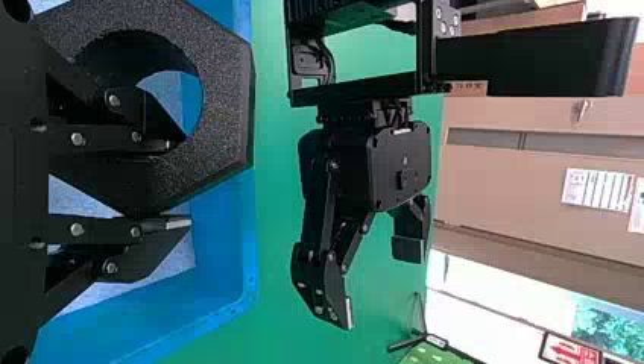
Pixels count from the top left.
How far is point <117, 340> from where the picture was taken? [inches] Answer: 10.7
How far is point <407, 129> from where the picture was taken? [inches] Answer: 7.9
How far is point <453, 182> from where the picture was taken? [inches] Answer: 91.5
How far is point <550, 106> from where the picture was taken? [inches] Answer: 74.7
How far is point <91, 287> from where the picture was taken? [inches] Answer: 12.3
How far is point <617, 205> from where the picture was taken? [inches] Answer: 67.3
